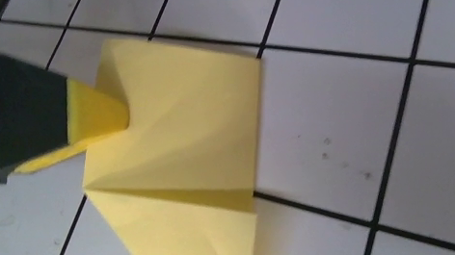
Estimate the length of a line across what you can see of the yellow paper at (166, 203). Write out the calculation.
Actual size ≈ 9.9 cm
Edge pixels: (89, 196), (253, 211)
Size in pixels = √((253 − 89)² + (211 − 196)²) = 165 px
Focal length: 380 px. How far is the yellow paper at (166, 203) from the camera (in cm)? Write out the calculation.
Distance from the camera = focal length × actual size / size in pixels = 380 × 9.9 / 165 = 22.8 cm
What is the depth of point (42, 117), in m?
0.189
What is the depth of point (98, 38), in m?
0.323
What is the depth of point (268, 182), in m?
0.231
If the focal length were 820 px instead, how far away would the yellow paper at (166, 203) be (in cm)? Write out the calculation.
Distance from the camera = focal length × actual size / size in pixels = 820 × 9.9 / 165 = 49.2 cm
